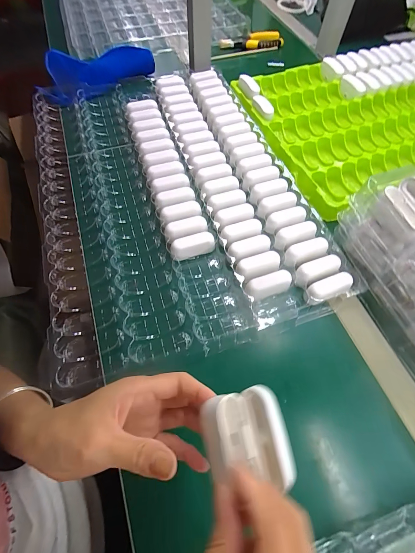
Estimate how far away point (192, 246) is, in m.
0.378
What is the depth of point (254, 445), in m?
0.173
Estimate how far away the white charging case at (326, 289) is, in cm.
35.8
